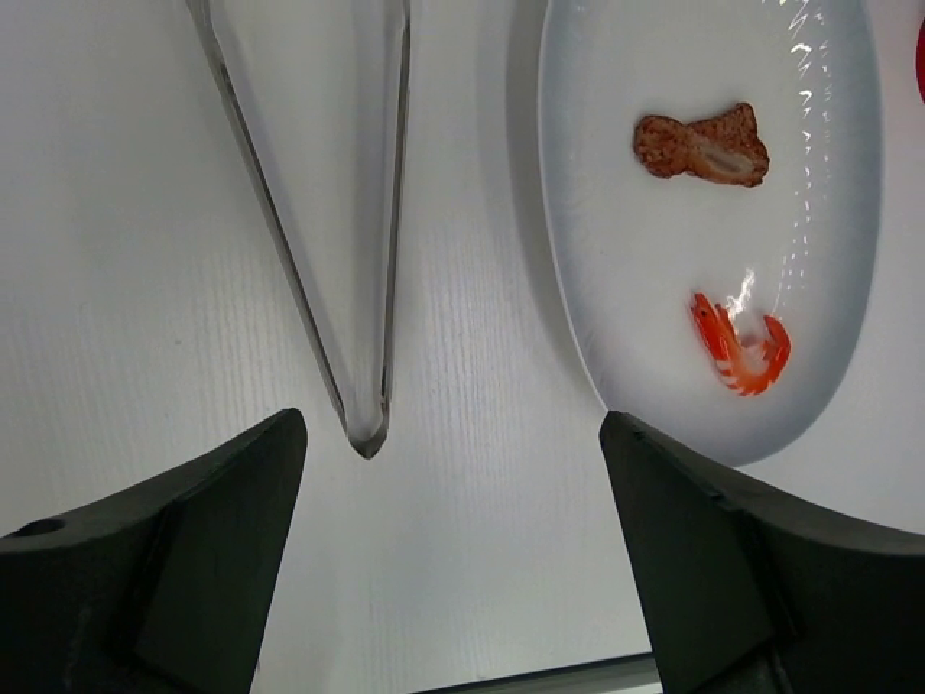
Operator: Is the white oval plate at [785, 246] on the left or right of the gripper as seen in the photo?
Robot: right
Operator: Please find the distance between the orange shrimp and the gripper's fingertips. [millimetres] Just the number.
Robot: 245
Operator: how much further forward from the gripper tips to the white oval plate
[millimetres] Just the number.
Robot: 184
